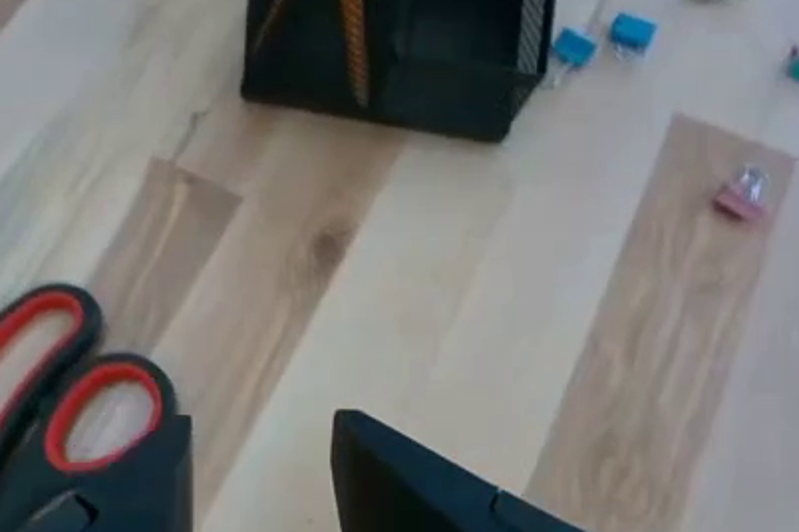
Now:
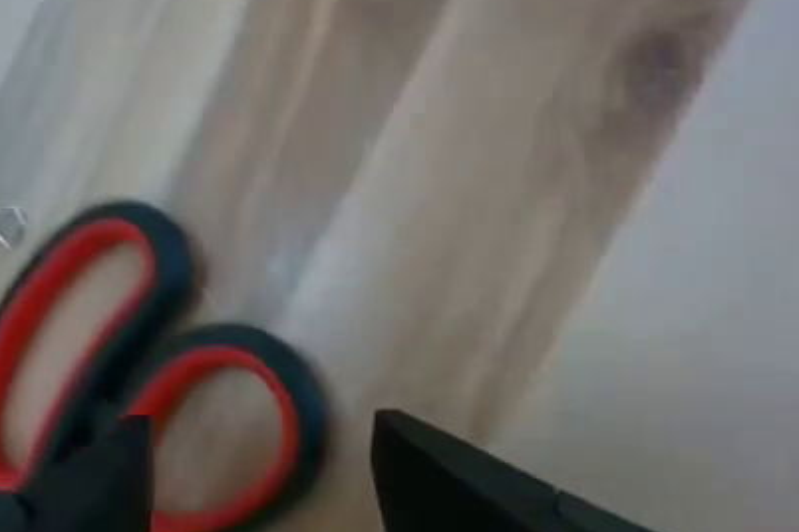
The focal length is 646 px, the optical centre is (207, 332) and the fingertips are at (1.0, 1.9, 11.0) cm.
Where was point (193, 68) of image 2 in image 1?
[107, 218]
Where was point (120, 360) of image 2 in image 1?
[59, 370]
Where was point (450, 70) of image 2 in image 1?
[240, 238]
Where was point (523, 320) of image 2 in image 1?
[269, 363]
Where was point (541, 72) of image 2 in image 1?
[281, 244]
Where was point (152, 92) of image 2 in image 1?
[81, 227]
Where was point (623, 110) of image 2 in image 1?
[314, 265]
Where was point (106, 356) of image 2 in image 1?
[51, 367]
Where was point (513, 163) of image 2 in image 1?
[268, 285]
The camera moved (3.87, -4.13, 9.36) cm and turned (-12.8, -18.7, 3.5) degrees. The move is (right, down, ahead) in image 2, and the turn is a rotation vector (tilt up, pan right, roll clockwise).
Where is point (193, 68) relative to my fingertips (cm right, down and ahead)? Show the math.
In image 1: (107, 218)
Lens distortion: small
Corrected for the turn = (107, 218) rotated by (12.8, 18.7, -3.5) degrees = (309, 59)
Disparity in x = 309 - 193 = 116 px
Pixels from centre = 309 - 207 = 102 px
Depth = (focal length * move right - pixels from centre * move ahead) / disparity = (646 * 3.87 - 102 * 9.36) / 116 = (2500.02 - 954.72) / 116 = 1545.3 / 116 = 13.3 cm
Right of the camera = (x - centre x) * depth / focal length = (193 - 207) * 13.3 / 646 = -0.3 cm
Down from the camera = (y - centre y) * depth / focal length = (68 - 332) * 13.3 / 646 = -5.4 cm
Offset = (right, down, depth) - fingertips = (-0.3, -5.4, 13.3) - (1.0, 1.9, 11.0) = (-1.3, -7.3, 2.3) cm
Between the fingers? no
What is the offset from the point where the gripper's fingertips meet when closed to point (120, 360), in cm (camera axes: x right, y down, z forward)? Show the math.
In image 1: (59, 370)
Lens distortion: small
Corrected for the turn = (59, 370) rotated by (12.8, 18.7, -3.5) degrees = (271, 227)
Disparity in x = 271 - 120 = 151 px
Pixels from centre = 271 - 207 = 64 px
Depth = (focal length * move right - pixels from centre * move ahead) / disparity = (646 * 3.87 - 64 * 9.36) / 151 = (2500.02 - 599.04) / 151 = 1900.98 / 151 = 12.6 cm
Right of the camera = (x - centre x) * depth / focal length = (120 - 207) * 12.6 / 646 = -1.7 cm
Down from the camera = (y - centre y) * depth / focal length = (360 - 332) * 12.6 / 646 = 0.5 cm
Offset = (right, down, depth) - fingertips = (-1.7, 0.5, 12.6) - (1.0, 1.9, 11.0) = (-2.7, -1.4, 1.6) cm
Between the fingers? no
